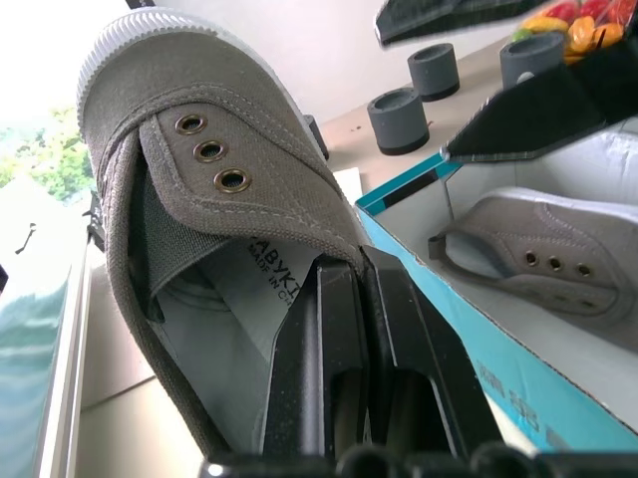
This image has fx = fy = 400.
1. what depth is the spot at 197,73 at
I need it in centimetres. A rough figure will do. Answer in JSON.
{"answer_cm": 11}
2. Now determine: the spot at 614,288 or the raised shoe at 219,179, which is farther from the camera? Answer in JSON.
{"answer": "spot at 614,288"}
3. What's the camera depth reading for the spot at 517,107 in centimetres? A rough figure will do. Answer in JSON.
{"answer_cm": 14}
4. For this image, determine the depth of the spot at 304,459. I need it in centimetres. A rough figure will do. Answer in JSON.
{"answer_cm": 5}
5. How far does the spot at 92,221 lie from the point of view of this shot in centimetres? A rough figure will do. Answer in JSON.
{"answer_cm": 50}
6. 6 cm: is the spot at 285,296 farther than that from the camera? Answer in JSON.
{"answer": true}
7. Estimate how far from the lens the spot at 433,15 is. I need it in centimetres. A rough figure will do. Answer in JSON.
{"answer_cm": 10}
